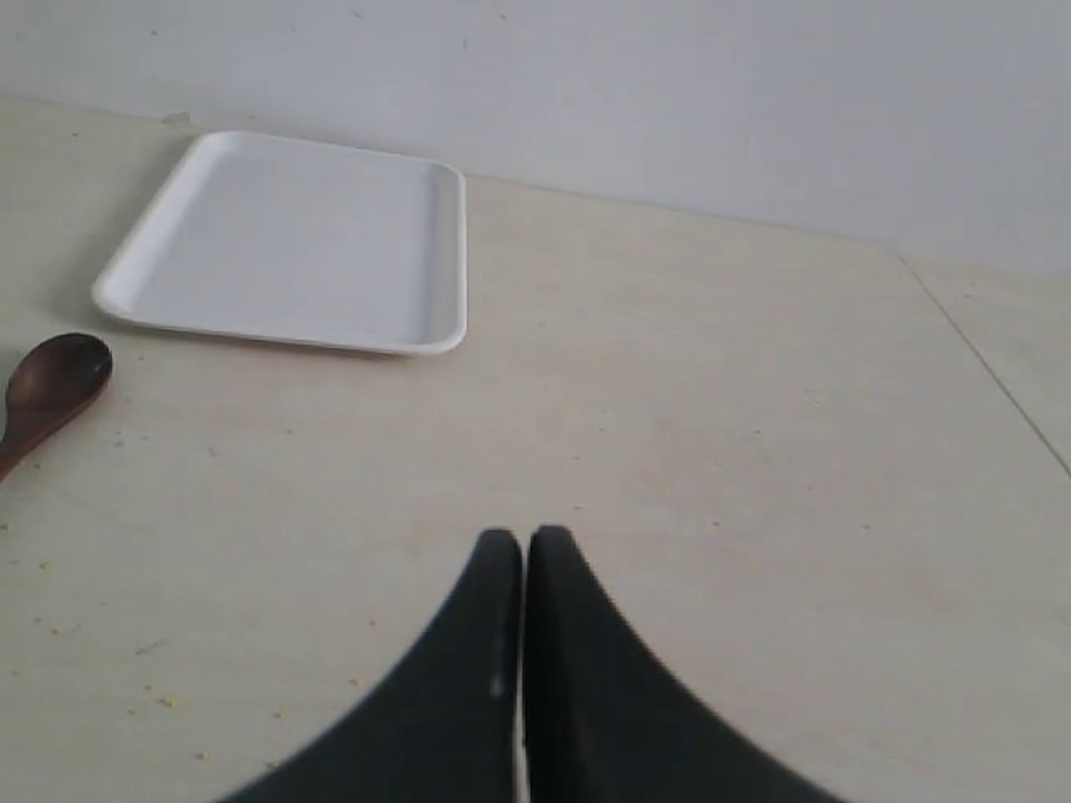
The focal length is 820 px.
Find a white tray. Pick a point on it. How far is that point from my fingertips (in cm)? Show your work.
Where the fingertips would meet: at (528, 586), depth ≈ 12.0 cm
White tray: at (288, 241), depth ≈ 52.7 cm
Ahead = object depth - fingertip depth = 52.7 - 12.0 = 40.7 cm
Right of the fingertips ≈ -15.5 cm
Down from the fingertips ≈ -11.2 cm
Straight-line distance = √(ahead² + right² + down²) = √(40.7² + (-15.5)² + (-11.2)²) = 45.0 cm
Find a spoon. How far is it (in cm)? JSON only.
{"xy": [61, 377], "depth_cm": 37.4}
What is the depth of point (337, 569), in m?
0.33
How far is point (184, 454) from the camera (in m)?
0.37
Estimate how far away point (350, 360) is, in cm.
44.3
